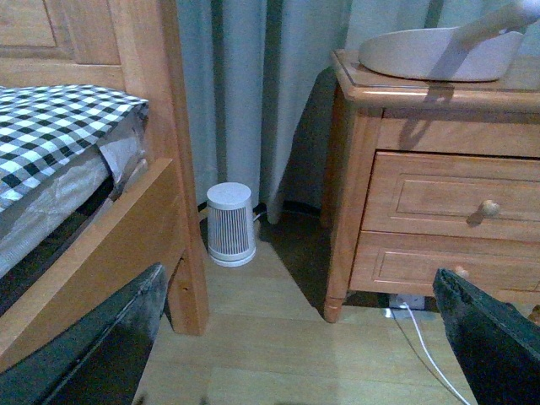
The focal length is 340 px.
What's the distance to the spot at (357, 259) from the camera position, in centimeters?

That's 60.6 cm.

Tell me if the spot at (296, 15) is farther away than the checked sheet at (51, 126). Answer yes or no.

yes

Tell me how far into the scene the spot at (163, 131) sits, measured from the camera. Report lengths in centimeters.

Approximately 45.2 cm.

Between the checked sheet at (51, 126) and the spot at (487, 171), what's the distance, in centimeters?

About 55.2 cm, straight-line.

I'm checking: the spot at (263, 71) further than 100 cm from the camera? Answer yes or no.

no

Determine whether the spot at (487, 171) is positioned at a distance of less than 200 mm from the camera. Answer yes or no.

no

